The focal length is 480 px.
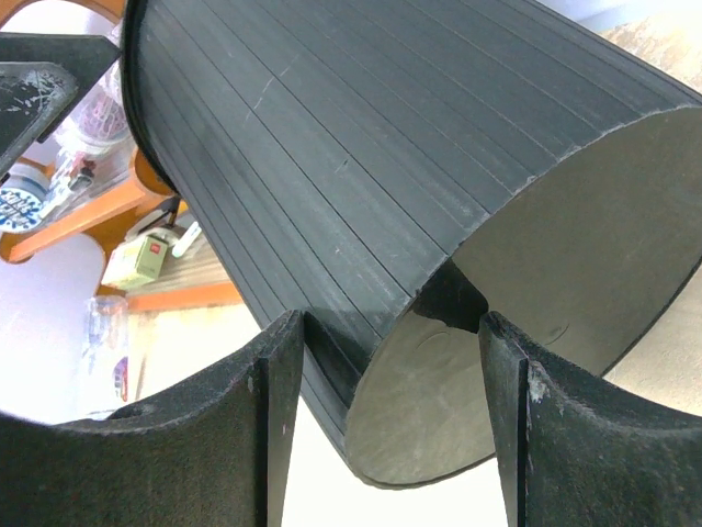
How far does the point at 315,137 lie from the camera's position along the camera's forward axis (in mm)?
151

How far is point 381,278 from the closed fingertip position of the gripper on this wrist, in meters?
0.029

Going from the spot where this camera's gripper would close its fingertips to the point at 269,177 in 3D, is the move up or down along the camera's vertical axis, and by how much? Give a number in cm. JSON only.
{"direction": "up", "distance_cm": 4.6}

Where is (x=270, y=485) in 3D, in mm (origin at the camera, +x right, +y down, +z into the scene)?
(-17, 47, 102)

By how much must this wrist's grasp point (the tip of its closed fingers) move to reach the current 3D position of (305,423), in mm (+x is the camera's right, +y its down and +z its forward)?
(-51, 115, 248)

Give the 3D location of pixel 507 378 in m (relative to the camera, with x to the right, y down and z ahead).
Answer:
(0.037, 0.027, 0.108)

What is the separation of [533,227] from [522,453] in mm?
58

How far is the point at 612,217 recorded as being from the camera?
0.447 feet

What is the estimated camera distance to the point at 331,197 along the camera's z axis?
141 millimetres

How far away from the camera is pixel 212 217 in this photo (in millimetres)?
194

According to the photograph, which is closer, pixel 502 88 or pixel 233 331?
pixel 502 88

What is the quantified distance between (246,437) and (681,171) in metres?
0.142

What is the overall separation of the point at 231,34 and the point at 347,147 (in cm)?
8.8

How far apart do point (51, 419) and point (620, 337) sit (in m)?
0.856

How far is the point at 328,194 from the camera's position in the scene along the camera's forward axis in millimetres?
142

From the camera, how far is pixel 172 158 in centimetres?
22.2

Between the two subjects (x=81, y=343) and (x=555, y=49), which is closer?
(x=555, y=49)

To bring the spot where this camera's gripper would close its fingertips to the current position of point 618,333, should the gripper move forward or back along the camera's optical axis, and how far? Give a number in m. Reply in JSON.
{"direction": "forward", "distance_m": 0.049}

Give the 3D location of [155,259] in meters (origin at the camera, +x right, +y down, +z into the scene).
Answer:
(-0.263, -0.005, 0.672)

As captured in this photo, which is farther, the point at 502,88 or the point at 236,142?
the point at 236,142

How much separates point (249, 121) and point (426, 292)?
0.096 m

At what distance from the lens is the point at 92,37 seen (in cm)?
28.4

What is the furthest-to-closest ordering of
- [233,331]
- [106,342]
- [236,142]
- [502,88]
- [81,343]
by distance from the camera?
[81,343] → [106,342] → [233,331] → [236,142] → [502,88]

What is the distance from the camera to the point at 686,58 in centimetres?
26.3

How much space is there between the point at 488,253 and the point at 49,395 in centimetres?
85.8

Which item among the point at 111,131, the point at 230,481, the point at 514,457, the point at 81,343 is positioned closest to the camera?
the point at 230,481

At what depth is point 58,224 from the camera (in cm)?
54.9
